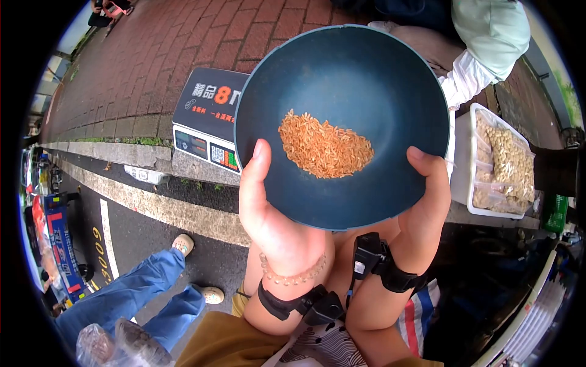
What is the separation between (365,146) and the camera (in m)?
0.183

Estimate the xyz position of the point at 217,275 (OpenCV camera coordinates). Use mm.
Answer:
(-464, 450, 828)

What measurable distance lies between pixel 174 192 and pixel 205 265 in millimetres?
418

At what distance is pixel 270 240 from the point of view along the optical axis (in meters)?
0.127

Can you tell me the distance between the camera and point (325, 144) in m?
0.182

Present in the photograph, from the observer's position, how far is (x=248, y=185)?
12.0 cm

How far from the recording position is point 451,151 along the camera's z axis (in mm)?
440

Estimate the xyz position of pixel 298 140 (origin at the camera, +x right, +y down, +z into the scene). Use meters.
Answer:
(-0.008, -0.048, 0.181)

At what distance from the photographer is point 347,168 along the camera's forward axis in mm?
195

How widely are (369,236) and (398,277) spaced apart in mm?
61

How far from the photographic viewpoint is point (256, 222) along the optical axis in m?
0.123

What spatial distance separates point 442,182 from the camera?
0.355 ft

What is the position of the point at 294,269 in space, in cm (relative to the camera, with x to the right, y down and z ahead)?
(-1.0, 6.8, 14.9)

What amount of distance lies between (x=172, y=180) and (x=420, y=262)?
3.460ft

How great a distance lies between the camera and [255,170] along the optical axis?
120mm

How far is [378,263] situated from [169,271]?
0.892 meters
